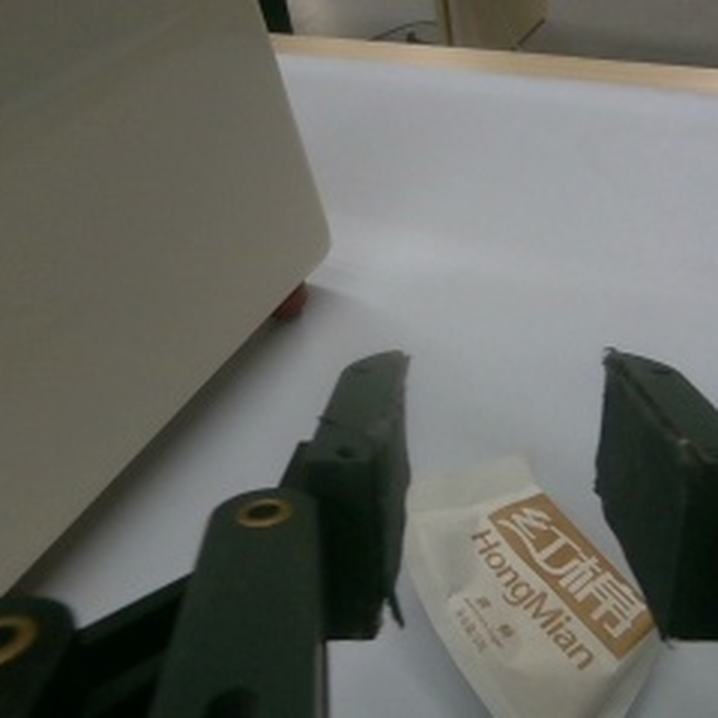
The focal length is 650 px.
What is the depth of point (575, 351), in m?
0.200
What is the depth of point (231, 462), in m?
0.187
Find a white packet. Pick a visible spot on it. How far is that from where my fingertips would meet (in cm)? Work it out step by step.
Where the fingertips would meet: pixel (496, 396), depth ≈ 11.2 cm
White packet: pixel (539, 617), depth ≈ 13.6 cm
Ahead = object depth − fingertip depth = 13.6 − 11.2 = 2.4 cm
Right of the fingertips ≈ 1.1 cm
Down from the fingertips ≈ 4.8 cm
Total distance = √(ahead² + right² + down²) = √(2.4² + 1.1² + 4.8²) = 5.5 cm
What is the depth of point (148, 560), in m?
0.169
